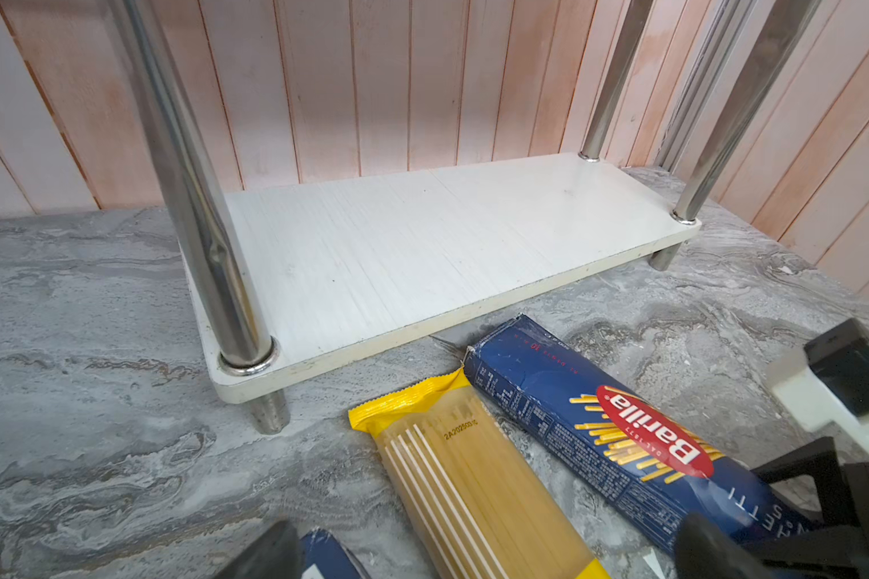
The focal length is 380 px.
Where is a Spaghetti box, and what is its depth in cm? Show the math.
Position in the image: (655, 470)
Edges: (602, 494), (659, 411)
Size in pixels = sqrt((659 - 602)**2 + (494 - 411)**2) = 101 px
True size ~ 6.6 cm
Distance = focal length * true size / size in pixels = 380 * 6.6 / 101 = 24.8 cm
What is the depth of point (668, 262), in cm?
49.1
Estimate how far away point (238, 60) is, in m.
0.40
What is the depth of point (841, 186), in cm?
59.6
